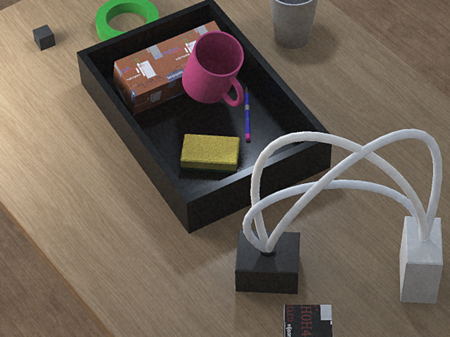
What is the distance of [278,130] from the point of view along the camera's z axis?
2023mm

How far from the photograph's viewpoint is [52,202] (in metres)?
1.94

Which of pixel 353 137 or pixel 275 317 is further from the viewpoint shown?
pixel 353 137

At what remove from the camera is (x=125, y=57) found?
6.639ft

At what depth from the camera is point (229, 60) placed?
2003 millimetres

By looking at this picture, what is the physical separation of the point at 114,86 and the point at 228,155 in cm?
26.8

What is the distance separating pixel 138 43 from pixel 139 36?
1.5 cm

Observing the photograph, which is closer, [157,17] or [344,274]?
[344,274]

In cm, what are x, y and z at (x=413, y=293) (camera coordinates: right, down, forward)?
(27.2, 18.2, 178.1)

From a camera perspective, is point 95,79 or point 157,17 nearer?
point 95,79

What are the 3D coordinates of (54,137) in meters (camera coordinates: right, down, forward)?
(-0.281, -0.052, 2.030)

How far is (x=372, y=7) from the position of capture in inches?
138.67

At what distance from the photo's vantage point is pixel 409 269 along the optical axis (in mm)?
1736

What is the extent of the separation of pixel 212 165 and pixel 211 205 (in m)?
0.10

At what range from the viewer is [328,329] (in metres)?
1.53

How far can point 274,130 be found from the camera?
202.4 cm

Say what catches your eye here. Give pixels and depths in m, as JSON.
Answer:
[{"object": "mug", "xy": [216, 60], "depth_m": 2.032}, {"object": "cube", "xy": [43, 37], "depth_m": 2.146}]

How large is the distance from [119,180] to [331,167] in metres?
0.34
